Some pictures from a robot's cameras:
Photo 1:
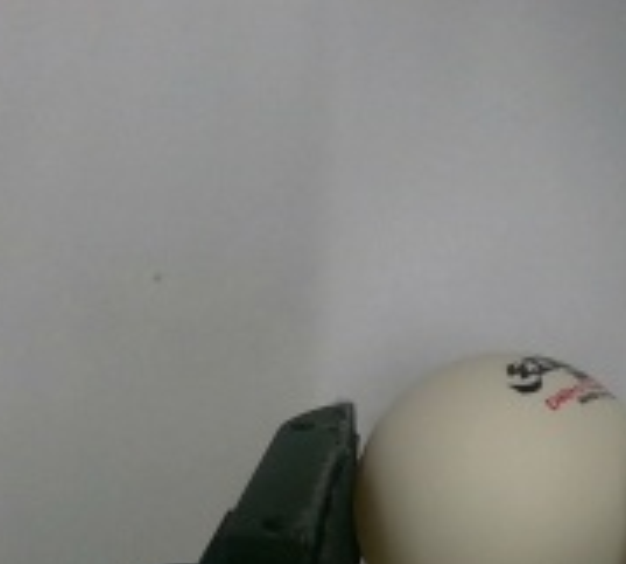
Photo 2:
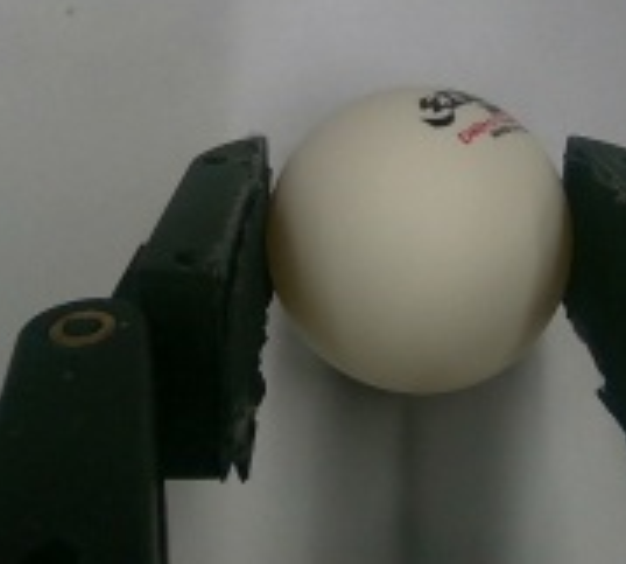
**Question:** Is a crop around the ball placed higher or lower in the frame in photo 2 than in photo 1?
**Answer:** Higher.

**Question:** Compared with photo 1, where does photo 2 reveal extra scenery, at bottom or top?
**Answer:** Bottom.

